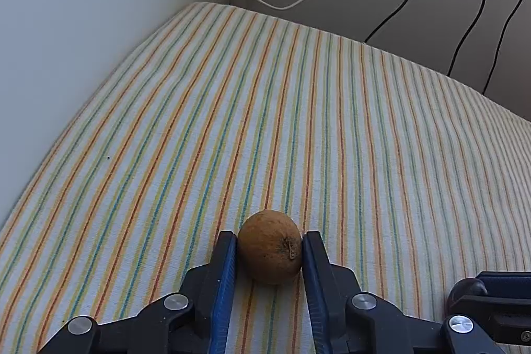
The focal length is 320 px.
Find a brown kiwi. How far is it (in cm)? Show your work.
Location: (268, 236)
Edge pixels: (269, 210), (269, 284)
Size in pixels = 284 - 210 = 74 px
Real size: about 2.7 cm
Distance from the camera = focal length * real size / size in pixels = 320 * 2.7 / 74 = 11.7 cm
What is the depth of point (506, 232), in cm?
15.7
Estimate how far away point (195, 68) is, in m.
0.19
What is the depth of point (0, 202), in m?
0.10
